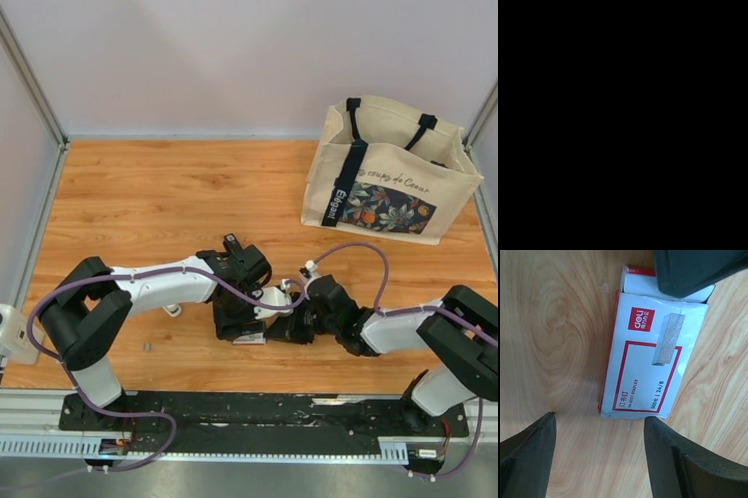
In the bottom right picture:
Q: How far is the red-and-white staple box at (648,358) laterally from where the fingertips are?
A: I'd say 0.9 in right.
